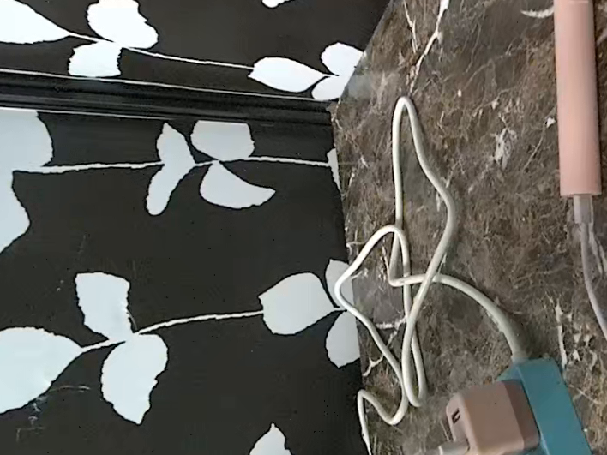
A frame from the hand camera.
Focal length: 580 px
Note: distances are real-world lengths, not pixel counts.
Tell me the distance between the spot at pixel (572, 119) and the spot at pixel (161, 196). A rough figure will do.
Answer: approx. 24 inches
depth of the spot at pixel (14, 440)
A rough figure will do.
Answer: approx. 28 inches
Depth of the spot at pixel (100, 69) from the viewer? A rough figure will do.
Answer: approx. 32 inches
Find the distance between the spot at pixel (164, 342) and the camera. A rough figure will do.
Answer: approx. 31 inches
